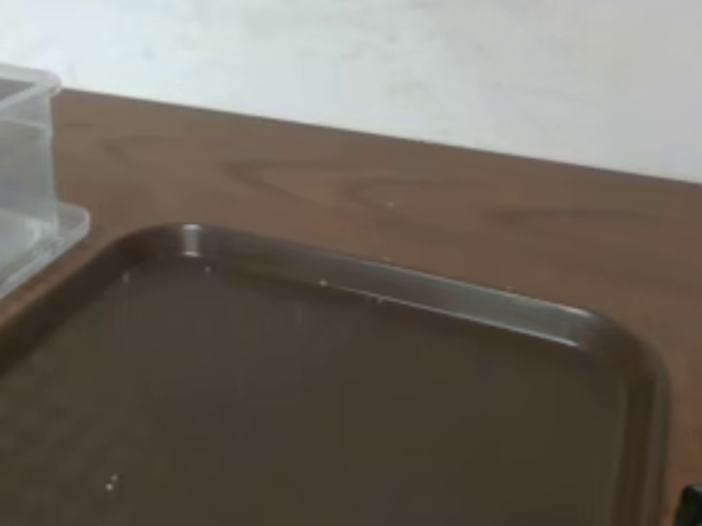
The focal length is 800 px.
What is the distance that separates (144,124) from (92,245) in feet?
0.672

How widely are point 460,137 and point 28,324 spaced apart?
0.366 metres

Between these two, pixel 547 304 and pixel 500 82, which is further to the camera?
pixel 500 82

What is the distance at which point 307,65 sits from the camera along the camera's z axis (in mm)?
645

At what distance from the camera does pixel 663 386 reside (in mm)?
377

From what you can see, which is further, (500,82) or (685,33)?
(500,82)

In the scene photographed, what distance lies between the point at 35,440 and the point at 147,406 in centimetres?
5.1

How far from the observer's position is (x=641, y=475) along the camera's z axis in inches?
13.23

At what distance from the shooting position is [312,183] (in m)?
0.571

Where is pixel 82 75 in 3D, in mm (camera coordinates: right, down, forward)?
(-249, -174, 721)

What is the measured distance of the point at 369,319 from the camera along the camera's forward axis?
1.385 feet

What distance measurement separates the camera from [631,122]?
58.7 centimetres

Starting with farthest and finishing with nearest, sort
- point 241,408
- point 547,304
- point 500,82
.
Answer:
point 500,82
point 547,304
point 241,408

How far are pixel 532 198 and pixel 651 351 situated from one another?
192 mm

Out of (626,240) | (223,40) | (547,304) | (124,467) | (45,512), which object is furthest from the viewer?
(223,40)

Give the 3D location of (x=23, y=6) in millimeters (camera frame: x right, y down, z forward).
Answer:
(-302, -237, 708)

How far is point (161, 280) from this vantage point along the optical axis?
0.447 metres

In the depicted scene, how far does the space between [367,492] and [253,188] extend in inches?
11.38

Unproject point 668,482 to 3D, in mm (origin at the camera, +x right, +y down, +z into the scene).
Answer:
(126, 89, 338)

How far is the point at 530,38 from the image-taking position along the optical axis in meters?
0.582

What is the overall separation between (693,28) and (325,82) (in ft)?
0.858

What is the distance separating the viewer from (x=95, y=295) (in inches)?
16.96

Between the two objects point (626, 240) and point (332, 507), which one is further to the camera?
point (626, 240)
